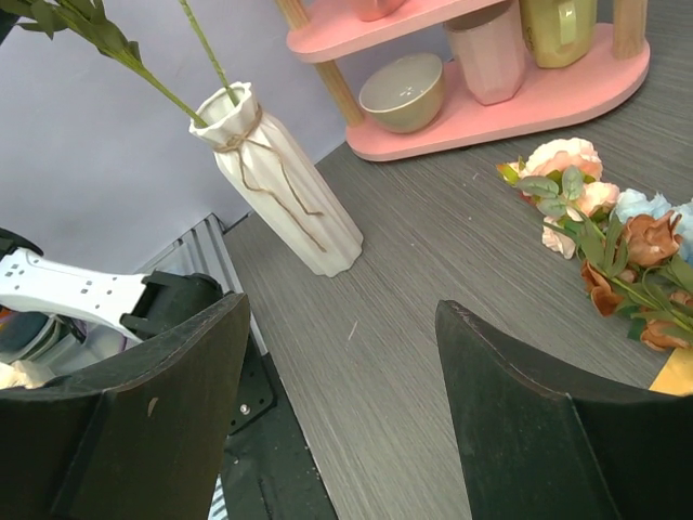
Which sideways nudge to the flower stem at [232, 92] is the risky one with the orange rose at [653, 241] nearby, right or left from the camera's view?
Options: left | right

right

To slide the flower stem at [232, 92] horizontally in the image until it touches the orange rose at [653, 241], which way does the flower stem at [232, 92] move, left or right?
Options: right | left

right

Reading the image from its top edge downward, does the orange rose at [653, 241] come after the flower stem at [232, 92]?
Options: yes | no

yes

